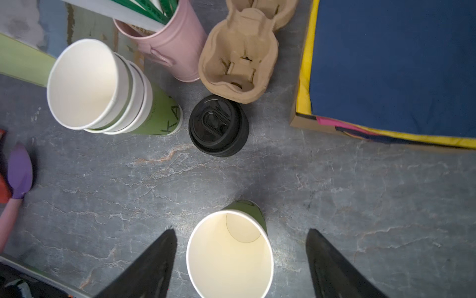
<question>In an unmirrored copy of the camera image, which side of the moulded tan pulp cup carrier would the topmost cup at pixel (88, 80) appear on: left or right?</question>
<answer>Left</answer>
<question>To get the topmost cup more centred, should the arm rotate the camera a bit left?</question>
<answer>Yes</answer>
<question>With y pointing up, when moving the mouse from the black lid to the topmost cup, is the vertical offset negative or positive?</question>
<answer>Positive</answer>
